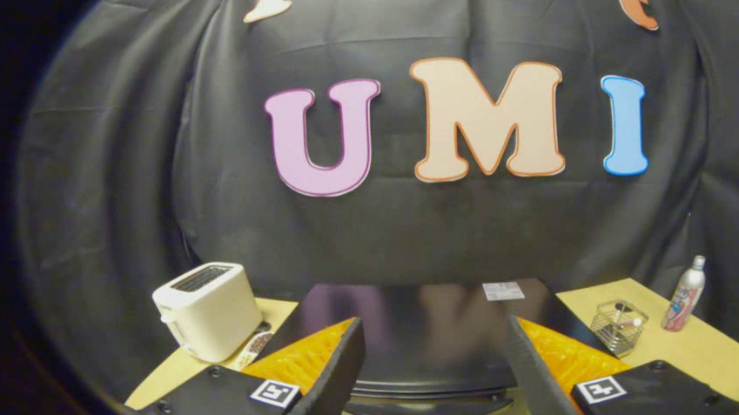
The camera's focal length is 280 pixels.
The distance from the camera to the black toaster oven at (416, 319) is 280mm.
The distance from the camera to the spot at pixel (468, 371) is 186mm.
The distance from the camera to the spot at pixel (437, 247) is 657mm.
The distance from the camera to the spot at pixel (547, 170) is 576mm.
